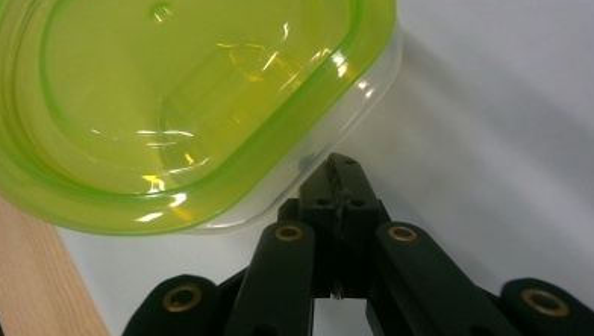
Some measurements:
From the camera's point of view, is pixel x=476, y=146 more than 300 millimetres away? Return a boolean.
False

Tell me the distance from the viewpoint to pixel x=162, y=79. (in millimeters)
~146 millimetres

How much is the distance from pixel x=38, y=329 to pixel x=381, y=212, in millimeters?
~156 millimetres

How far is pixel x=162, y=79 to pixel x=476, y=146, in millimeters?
~131 millimetres

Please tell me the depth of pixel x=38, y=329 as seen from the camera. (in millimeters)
~140 millimetres

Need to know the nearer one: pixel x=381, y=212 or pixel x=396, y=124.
Pixel x=381, y=212

